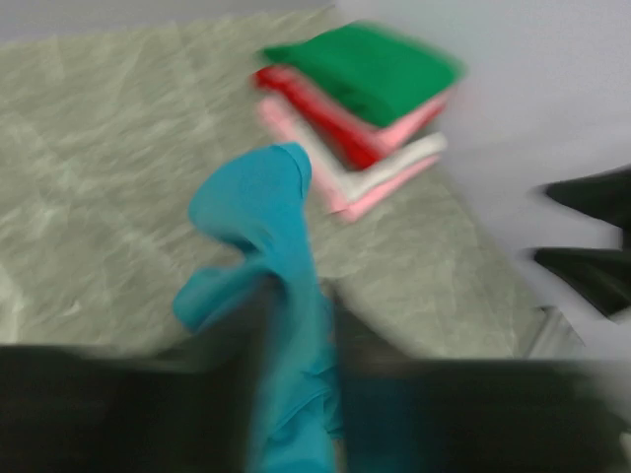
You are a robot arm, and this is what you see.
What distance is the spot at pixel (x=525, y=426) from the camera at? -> ~30 millimeters
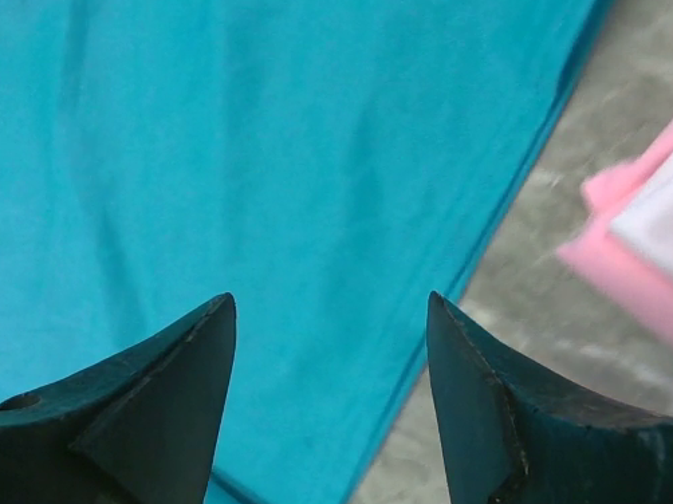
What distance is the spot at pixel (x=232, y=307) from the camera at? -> ~144 millimeters
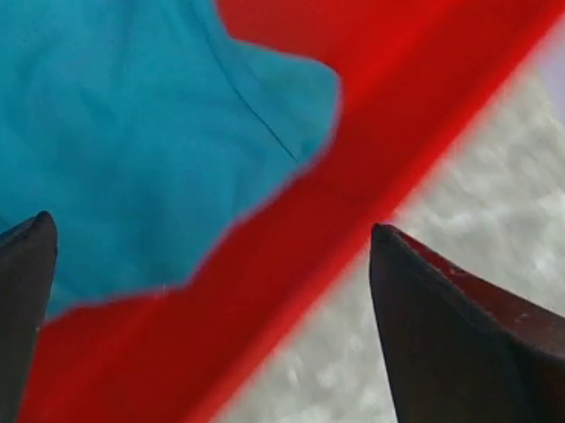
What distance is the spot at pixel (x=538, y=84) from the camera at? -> ~435 millimeters
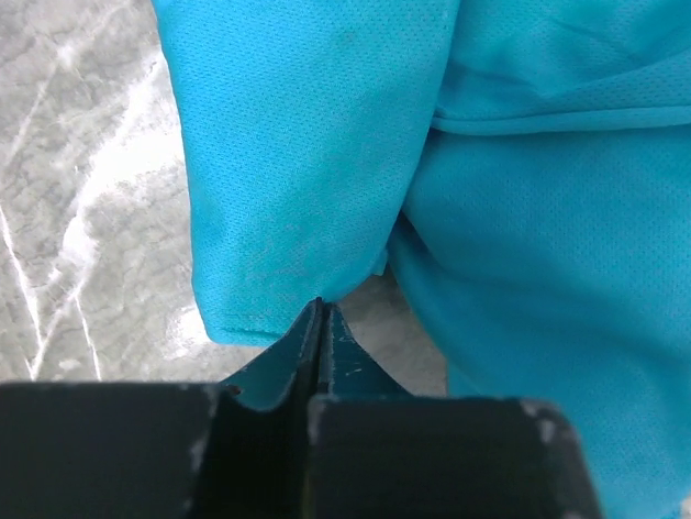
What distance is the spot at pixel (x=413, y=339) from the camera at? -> ~177 millimeters
